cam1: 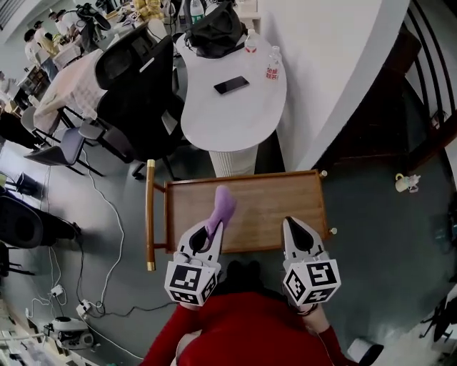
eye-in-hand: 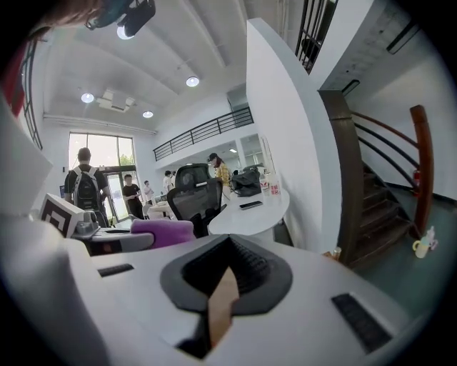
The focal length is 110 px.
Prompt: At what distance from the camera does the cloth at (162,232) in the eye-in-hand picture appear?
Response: 0.17 m.

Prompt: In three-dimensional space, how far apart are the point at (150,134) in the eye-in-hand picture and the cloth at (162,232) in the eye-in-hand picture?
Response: 7.23 m.

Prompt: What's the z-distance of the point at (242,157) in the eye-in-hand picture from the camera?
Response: 4.03 m.

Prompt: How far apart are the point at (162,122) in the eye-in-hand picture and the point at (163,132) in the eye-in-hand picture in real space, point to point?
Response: 0.62 m.

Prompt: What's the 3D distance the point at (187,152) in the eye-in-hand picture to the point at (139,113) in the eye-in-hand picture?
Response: 3.76 m.

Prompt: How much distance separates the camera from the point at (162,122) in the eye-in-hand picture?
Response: 4.99 m.

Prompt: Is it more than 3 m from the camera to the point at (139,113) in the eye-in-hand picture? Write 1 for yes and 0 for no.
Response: 1

